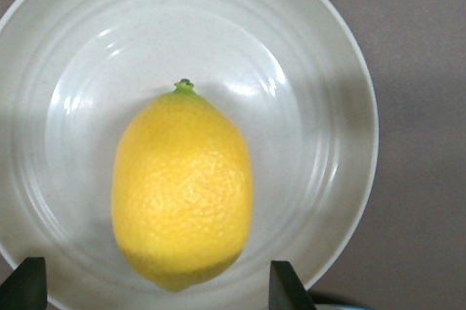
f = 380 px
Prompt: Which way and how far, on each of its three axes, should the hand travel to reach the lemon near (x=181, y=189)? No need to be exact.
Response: right: 10 millimetres; up: 44 millimetres; back: 18 millimetres

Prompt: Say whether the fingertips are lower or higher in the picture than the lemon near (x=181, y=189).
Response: lower

